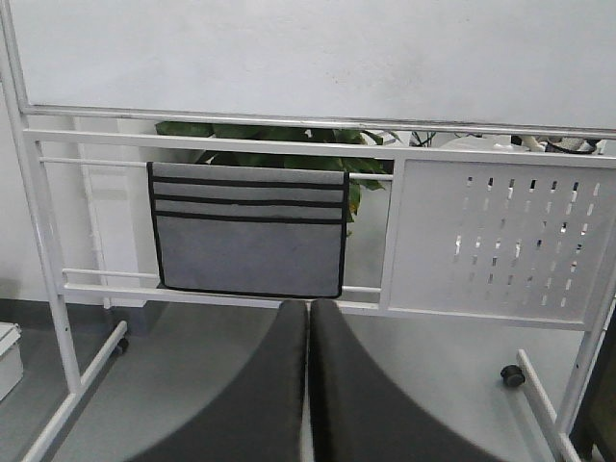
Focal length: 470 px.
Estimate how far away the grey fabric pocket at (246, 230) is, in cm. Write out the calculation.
Actual size ≈ 40.8 cm
Opposite edges: (154, 226), (345, 236)
Apparent size = √((345 − 154)² + (236 − 226)²) = 191 px
Distance from the camera = focal length × actual size ÷ apparent size = 470 × 40.8 ÷ 191 = 100.4 cm
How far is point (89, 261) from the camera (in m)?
1.51
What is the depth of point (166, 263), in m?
1.06
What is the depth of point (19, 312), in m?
1.61
